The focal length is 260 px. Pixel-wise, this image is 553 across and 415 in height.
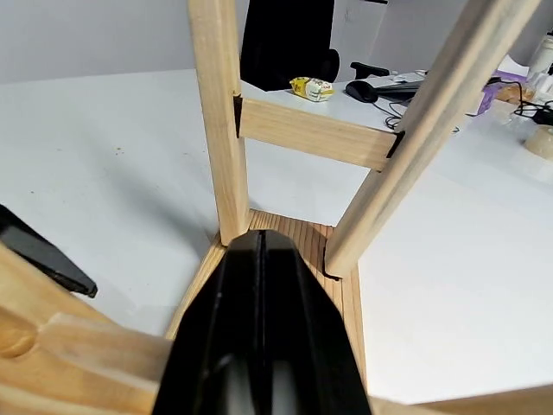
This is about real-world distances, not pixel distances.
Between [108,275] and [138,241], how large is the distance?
43 mm

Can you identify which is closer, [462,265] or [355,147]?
[355,147]

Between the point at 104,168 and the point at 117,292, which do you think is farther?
the point at 104,168

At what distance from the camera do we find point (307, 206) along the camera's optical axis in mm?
331

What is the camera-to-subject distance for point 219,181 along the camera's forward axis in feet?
0.66

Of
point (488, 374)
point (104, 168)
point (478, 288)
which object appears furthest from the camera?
point (104, 168)

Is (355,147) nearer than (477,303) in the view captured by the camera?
Yes

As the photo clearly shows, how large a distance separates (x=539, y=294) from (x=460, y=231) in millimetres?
96

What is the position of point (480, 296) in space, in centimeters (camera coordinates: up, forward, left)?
(-7.2, 25.5, -20.6)

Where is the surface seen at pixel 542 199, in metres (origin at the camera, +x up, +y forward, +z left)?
(0.037, 0.408, -0.429)

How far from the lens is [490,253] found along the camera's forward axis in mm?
302

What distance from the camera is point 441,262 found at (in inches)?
11.15

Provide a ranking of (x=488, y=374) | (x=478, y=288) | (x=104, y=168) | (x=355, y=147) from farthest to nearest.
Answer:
(x=104, y=168) > (x=478, y=288) > (x=488, y=374) > (x=355, y=147)

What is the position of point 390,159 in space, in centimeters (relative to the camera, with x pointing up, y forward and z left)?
(3.8, 15.7, -7.2)

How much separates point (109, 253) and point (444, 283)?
327 mm

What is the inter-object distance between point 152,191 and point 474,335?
0.36 meters

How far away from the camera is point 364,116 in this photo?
0.60 m

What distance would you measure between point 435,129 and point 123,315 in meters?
0.24

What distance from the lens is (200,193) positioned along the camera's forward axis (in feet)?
1.08

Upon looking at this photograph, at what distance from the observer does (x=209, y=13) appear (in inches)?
5.22

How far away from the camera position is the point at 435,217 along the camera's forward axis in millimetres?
342

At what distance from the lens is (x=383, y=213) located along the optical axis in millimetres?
176

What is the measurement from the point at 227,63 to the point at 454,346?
0.27m
